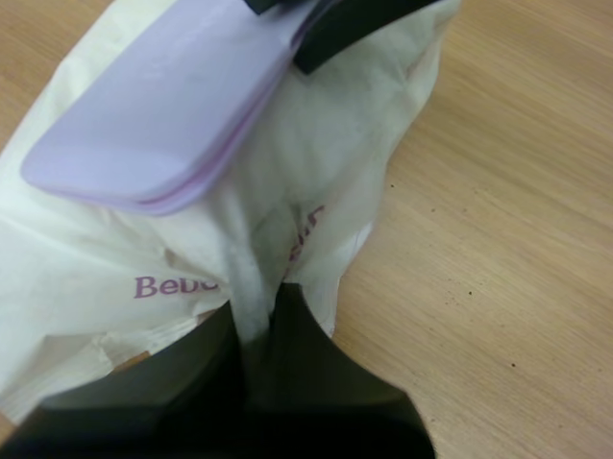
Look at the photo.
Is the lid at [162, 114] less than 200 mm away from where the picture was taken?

Yes.

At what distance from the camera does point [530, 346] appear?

158 mm.

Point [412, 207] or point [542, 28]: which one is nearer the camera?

Point [412, 207].

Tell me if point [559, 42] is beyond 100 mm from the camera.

Yes.

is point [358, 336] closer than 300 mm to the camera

Yes.

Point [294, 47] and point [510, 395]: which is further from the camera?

Point [510, 395].

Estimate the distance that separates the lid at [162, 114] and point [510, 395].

162 mm.

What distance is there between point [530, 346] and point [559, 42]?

219 mm.

